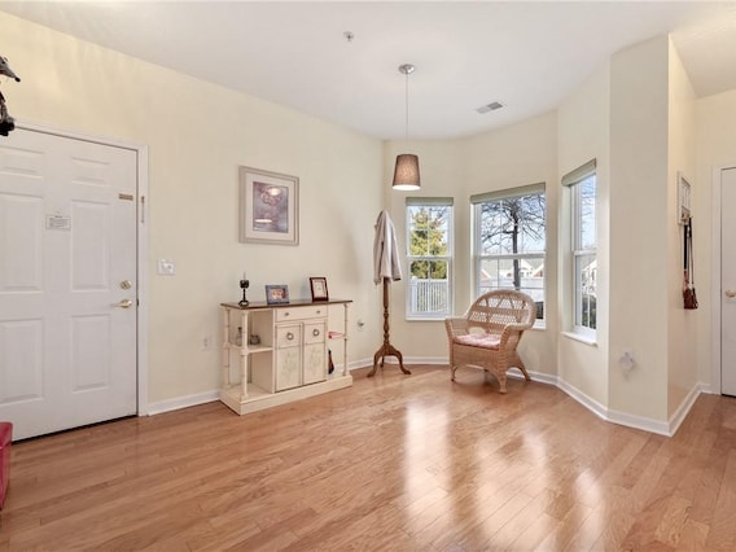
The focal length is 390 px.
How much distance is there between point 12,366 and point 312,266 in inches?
94.3

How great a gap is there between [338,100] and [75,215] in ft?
7.73

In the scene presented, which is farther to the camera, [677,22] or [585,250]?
[585,250]

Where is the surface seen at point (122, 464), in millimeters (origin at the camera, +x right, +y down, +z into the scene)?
(-1423, 1097, 2313)

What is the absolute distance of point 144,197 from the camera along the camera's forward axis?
308cm

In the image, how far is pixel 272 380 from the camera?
3.33 m

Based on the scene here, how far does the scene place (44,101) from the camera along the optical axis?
2697mm

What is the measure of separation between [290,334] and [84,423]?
1561 mm

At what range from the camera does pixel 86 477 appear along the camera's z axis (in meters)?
2.17

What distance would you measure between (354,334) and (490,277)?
173cm

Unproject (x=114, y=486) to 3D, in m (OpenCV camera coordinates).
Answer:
(-1.32, 1.10, 2.08)

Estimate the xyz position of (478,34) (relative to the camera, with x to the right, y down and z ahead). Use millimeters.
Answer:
(765, -1659, 2629)

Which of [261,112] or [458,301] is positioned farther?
[458,301]

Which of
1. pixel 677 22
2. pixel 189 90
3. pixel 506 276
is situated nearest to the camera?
pixel 677 22

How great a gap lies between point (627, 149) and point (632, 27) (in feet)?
2.59

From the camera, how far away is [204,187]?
338 cm

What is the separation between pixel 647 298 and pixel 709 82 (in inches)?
82.3

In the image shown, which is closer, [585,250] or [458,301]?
[585,250]

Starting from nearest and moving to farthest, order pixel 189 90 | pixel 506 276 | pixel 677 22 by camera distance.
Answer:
pixel 677 22 → pixel 189 90 → pixel 506 276

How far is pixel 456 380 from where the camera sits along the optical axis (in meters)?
3.96

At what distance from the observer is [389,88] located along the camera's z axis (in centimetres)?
346

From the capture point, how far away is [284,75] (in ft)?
10.7

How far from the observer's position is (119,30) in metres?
2.71
